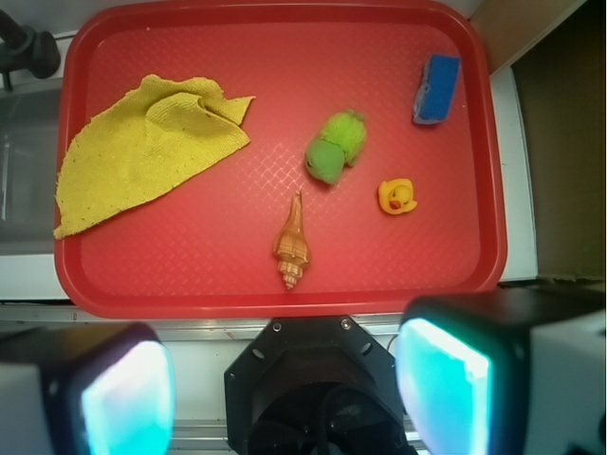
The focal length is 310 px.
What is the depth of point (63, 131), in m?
0.277
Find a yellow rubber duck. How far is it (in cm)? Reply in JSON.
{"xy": [397, 198], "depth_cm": 27.0}
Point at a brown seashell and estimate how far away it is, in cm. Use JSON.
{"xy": [291, 245], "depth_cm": 26.0}
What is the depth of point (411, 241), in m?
0.286
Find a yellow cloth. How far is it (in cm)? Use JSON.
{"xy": [143, 146], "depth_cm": 28.2}
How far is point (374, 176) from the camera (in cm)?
28.9
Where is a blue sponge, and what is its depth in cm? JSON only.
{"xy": [436, 87], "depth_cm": 27.5}
